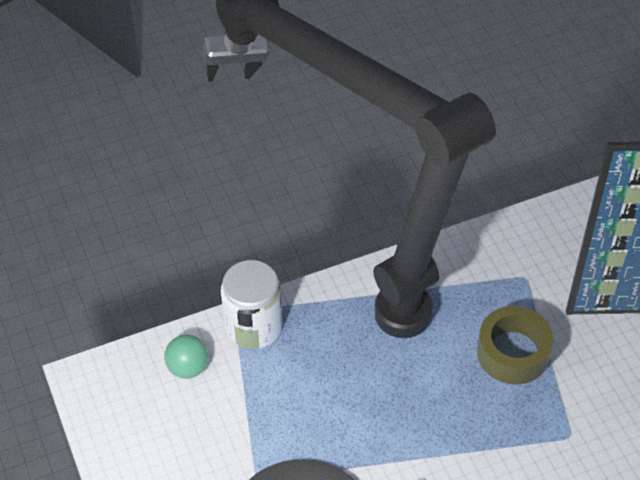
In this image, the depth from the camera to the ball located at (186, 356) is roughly 2.06 metres.
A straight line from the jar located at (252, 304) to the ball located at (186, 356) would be 0.13 metres long.
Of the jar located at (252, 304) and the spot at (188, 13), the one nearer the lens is the jar located at (252, 304).
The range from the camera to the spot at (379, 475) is 2.01 metres.
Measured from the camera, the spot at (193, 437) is 2.05 metres away.
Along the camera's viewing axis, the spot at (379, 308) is 2.14 metres out.
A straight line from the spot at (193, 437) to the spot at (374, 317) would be 0.34 metres long.
